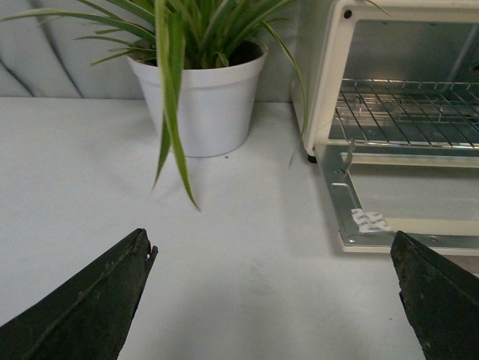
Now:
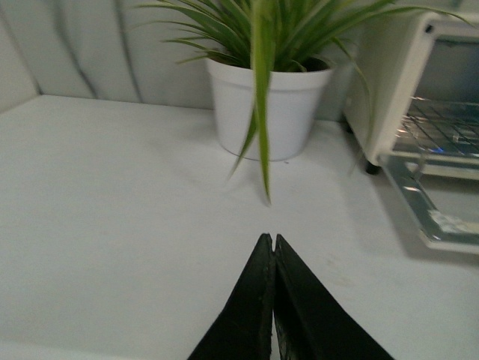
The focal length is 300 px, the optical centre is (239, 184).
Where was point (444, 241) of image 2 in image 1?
[358, 243]
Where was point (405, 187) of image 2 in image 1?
[332, 183]
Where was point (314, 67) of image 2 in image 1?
[247, 53]
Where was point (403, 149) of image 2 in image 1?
[339, 137]
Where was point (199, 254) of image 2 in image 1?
hidden
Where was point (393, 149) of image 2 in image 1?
[329, 138]
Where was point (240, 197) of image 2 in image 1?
[172, 203]
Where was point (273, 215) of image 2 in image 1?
[203, 220]
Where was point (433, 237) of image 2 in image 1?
[348, 240]
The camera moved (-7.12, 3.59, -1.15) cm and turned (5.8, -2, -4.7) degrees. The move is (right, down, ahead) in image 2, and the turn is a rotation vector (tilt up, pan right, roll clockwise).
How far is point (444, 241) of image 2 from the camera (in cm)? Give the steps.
Same point in image 1: (358, 243)
Lens distortion: small
Corrected for the turn = (358, 243) rotated by (-5.8, 2, 4.7) degrees = (367, 287)
Parallax in x = 367 - 444 = -77 px
Pixels from centre = 367 - 239 = 128 px
Depth = (focal length * move right - pixels from centre * move ahead) / parallax = (300 * (-7.12) - 128 * (-1.15)) / (-77) = (-2136 - (-147.2)) / (-77) = -1988.8 / (-77) = 25.8 cm
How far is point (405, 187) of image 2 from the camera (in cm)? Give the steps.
Same point in image 1: (332, 183)
Lens distortion: small
Corrected for the turn = (332, 183) rotated by (-5.8, 2, 4.7) degrees = (343, 222)
Parallax in x = 343 - 405 = -62 px
Pixels from centre = 343 - 239 = 104 px
Depth = (focal length * move right - pixels from centre * move ahead) / parallax = (300 * (-7.12) - 104 * (-1.15)) / (-62) = (-2136 - (-119.6)) / (-62) = -2016.4 / (-62) = 32.5 cm
